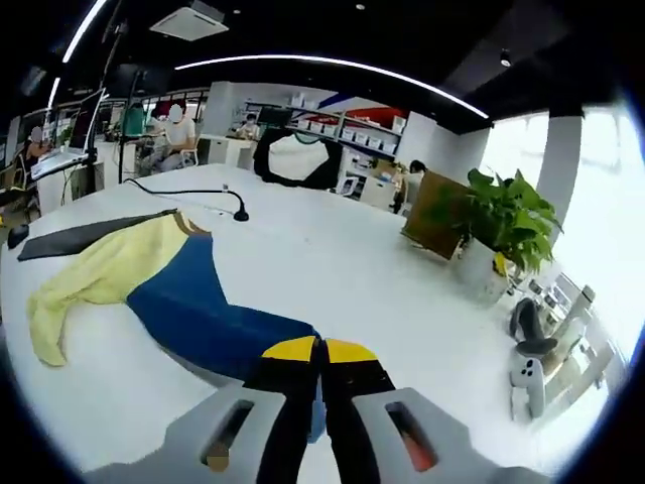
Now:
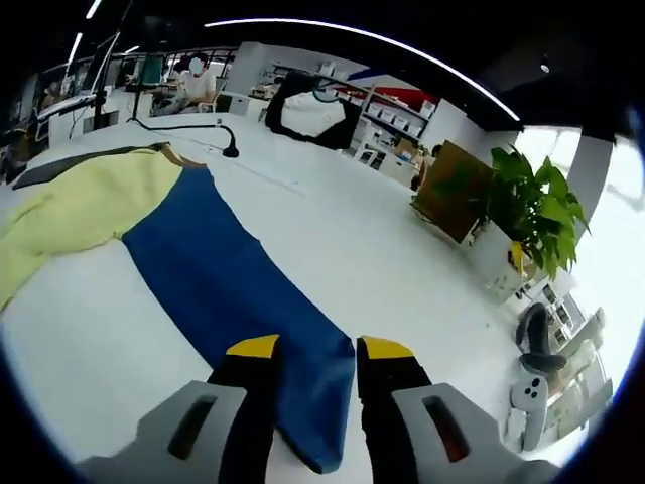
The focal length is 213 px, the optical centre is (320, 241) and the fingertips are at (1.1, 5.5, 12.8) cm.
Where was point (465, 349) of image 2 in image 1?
[464, 350]
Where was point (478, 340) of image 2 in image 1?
[473, 341]
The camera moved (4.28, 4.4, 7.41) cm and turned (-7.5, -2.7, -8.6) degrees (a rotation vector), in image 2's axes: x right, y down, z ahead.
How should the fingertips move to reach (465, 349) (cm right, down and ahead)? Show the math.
Same point in image 1: (464, 350)
Lens distortion: too large to triangulate
Estimated depth ≈ 20.8 cm
Right of the camera ≈ 19.3 cm
Down from the camera ≈ 14.5 cm
From the fingertips = (right, down, depth) - fingertips = (19.3, 14.5, 20.8) - (1.1, 5.5, 12.8) = (18.2, 9.0, 8.0) cm
Is that point where the fingertips would close? no
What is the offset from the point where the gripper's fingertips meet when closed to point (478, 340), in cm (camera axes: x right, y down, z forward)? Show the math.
Same point in image 1: (473, 341)
Lens distortion: too large to triangulate
Estimated depth ≈ 23.0 cm
Right of the camera ≈ 23.9 cm
Down from the camera ≈ 15.1 cm
From the fingertips = (right, down, depth) - fingertips = (23.9, 15.1, 23.0) - (1.1, 5.5, 12.8) = (22.8, 9.6, 10.2) cm
Is that point where the fingertips would close? no
